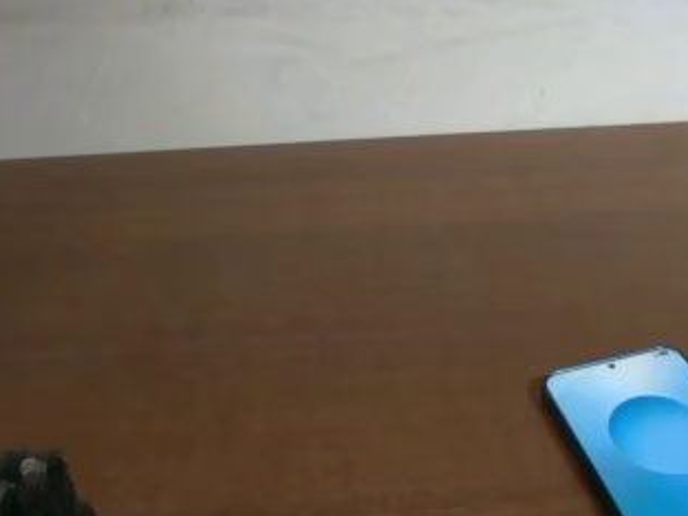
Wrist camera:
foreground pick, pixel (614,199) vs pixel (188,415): Pixel (188,415).
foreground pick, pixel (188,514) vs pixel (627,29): Pixel (188,514).
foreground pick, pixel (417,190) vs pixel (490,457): Pixel (490,457).
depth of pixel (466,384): 35.4 cm.
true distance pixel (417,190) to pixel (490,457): 25.8 cm.
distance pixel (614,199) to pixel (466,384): 21.9 cm.
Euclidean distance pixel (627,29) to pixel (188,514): 47.6 cm.
